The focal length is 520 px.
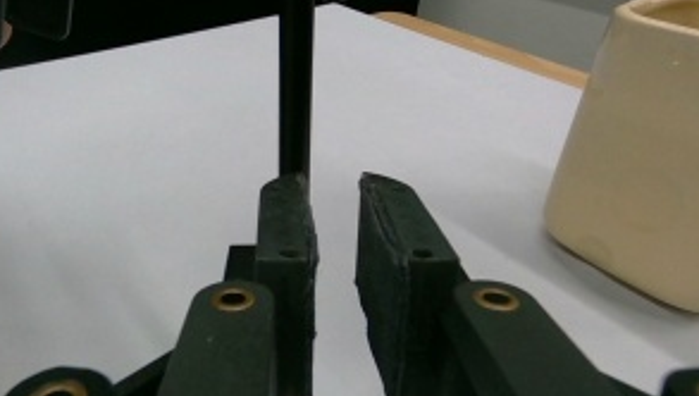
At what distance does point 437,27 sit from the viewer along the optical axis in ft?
2.006

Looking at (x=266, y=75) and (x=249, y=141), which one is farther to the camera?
(x=266, y=75)

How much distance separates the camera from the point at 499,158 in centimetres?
33.0

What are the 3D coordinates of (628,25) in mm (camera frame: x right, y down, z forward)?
(101, -64, 201)

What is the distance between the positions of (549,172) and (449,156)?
0.189ft

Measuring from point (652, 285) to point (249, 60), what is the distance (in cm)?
33.4

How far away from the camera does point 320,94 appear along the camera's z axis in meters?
0.392

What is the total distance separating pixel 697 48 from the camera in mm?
187

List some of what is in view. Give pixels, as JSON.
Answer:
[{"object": "brush handle", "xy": [297, 79]}]

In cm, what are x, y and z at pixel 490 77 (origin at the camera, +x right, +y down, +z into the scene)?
(11.4, -9.9, 43.9)

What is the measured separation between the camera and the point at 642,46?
7.81 inches

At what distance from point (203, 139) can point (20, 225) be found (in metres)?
0.121

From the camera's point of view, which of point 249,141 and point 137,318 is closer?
point 137,318

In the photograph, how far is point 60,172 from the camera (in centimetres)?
28.1

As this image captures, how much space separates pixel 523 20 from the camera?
1.526 meters

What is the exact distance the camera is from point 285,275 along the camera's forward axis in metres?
0.068

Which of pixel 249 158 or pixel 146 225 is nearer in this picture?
pixel 146 225

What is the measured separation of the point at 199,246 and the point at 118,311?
50mm
